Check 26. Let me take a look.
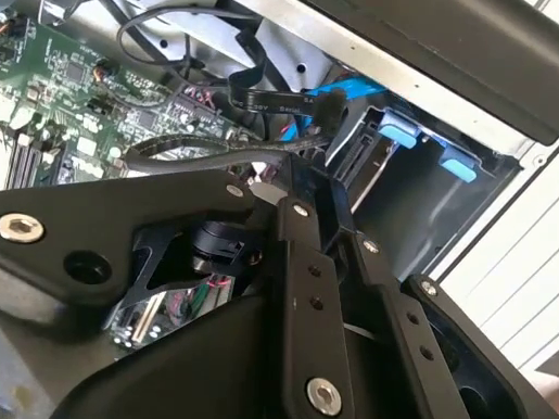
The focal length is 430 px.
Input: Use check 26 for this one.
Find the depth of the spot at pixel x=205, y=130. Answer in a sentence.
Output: The spot at pixel x=205, y=130 is at a depth of 33.2 centimetres.
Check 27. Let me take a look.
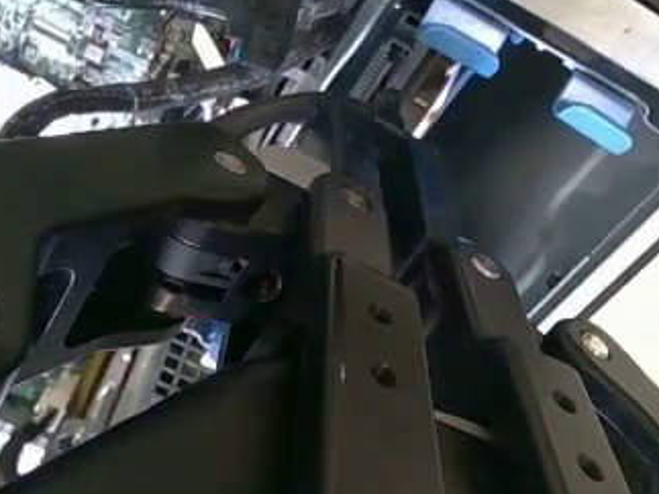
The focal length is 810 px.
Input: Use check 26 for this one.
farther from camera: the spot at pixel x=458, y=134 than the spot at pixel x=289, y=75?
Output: no
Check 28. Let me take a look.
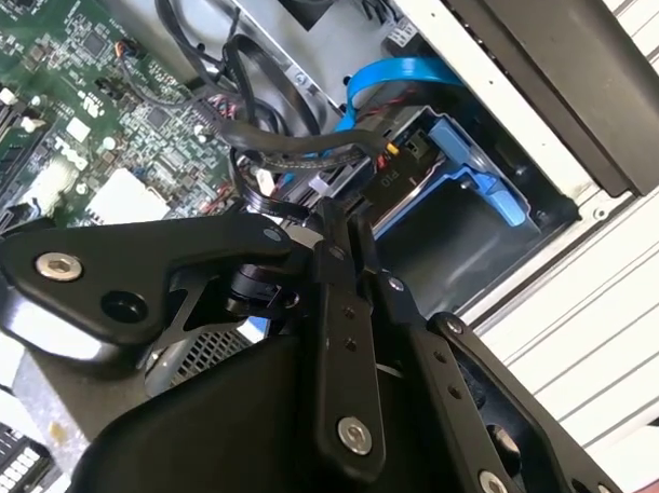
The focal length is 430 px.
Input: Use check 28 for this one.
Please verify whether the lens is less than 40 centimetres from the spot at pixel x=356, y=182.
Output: yes
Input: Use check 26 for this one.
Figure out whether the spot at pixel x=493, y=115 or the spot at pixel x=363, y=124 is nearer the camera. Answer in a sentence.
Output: Between the spot at pixel x=363, y=124 and the spot at pixel x=493, y=115, the one that comes first in depth is the spot at pixel x=493, y=115.
